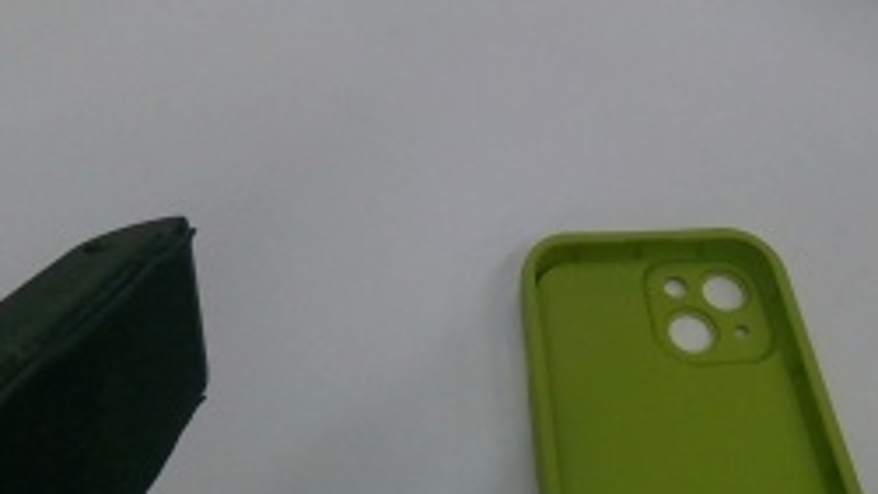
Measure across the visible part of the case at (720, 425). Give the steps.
True size ~ 7.6 cm
Endpoints: (537, 443), (833, 415)
Size in the image = sqrt((833 - 537)**2 + (443 - 415)**2) = 297 px
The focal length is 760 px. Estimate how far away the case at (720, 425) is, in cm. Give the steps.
Distance from the camera = focal length * true size / size in the image = 760 * 7.6 / 297 = 19.4 cm
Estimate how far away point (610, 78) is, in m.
0.282
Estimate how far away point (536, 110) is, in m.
0.271
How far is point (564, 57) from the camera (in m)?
0.289
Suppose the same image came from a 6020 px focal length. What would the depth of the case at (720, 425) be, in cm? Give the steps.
Distance from the camera = focal length * true size / size in the image = 6020 * 7.6 / 297 = 154.0 cm
